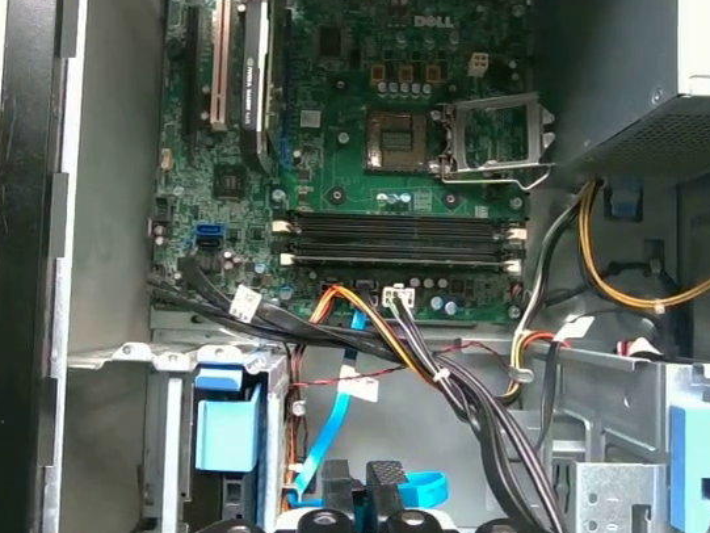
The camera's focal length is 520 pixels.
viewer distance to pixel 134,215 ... 31.0cm.
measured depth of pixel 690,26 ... 21.5cm.
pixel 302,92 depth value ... 35.2cm.
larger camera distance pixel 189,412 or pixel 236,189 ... Pixel 236,189.
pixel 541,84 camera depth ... 34.7cm.
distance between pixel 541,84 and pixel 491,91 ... 3.1cm.
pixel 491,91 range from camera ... 35.4cm.
